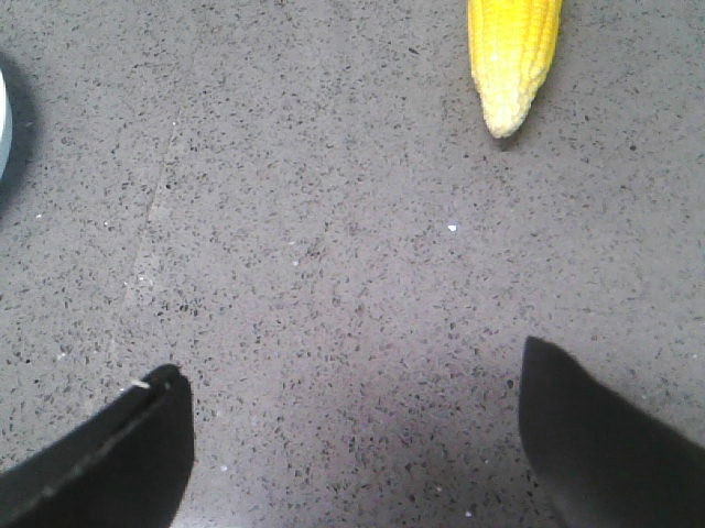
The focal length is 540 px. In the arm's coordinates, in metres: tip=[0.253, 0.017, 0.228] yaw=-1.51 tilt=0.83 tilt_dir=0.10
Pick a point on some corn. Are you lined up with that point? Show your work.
Corn: pixel (512, 33)
Spot straight below the gripper: (377, 461)
Error right in the picture ≈ 0.073 m
Error up in the picture ≈ 0.188 m
Picture right, in the arm's axes = (cos(yaw), sin(yaw)) = (cos(-1.51), sin(-1.51)) = (0.061, -0.998)
Picture up, in the arm's axes = (-sin(yaw), cos(yaw)) = (0.998, 0.061)
Move = error right · picture right + error up · picture up = 0.073 · (0.061, -0.998) + 0.188 · (0.998, 0.061) = (0.192, -0.061) m
New position = tip + move = (0.253, 0.017) + (0.192, -0.061) = (0.445, -0.044) m
Distance to move = √(0.192² + (-0.061)²) = 0.201 m
Lined up (within 0.02 m)? 0.201 ≥ 0.02, so no
